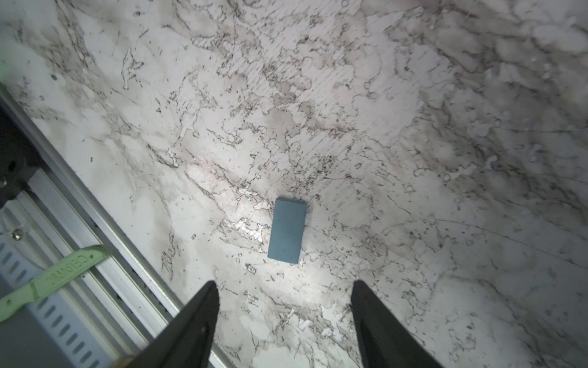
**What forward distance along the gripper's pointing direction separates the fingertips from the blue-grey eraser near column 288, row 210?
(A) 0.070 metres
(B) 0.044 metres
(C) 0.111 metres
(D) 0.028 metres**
(A) 0.070 metres

